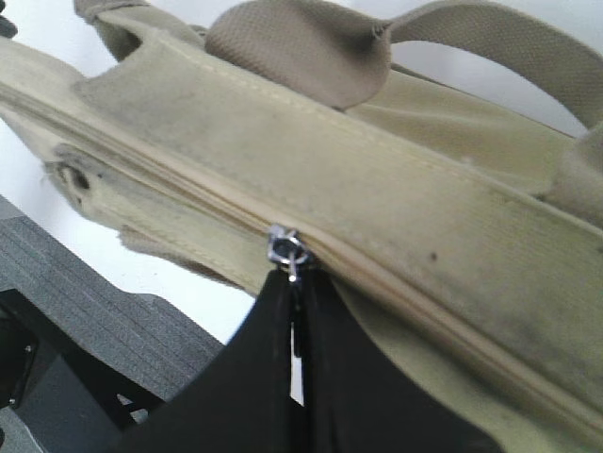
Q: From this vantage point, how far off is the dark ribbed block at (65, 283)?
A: Roughly 165.8 cm from the viewpoint.
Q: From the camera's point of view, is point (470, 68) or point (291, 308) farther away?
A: Looks like point (470, 68).
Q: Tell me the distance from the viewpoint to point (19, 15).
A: Around 44.8 cm.
